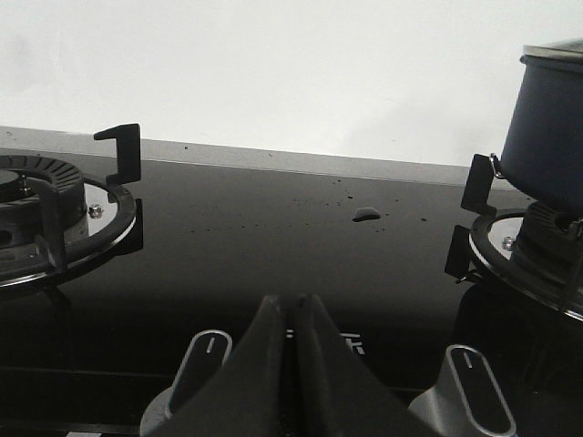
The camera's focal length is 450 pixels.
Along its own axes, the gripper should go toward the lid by 6.2 inches to the right and 2.3 inches up.
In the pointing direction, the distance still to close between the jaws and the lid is 6.8 inches.
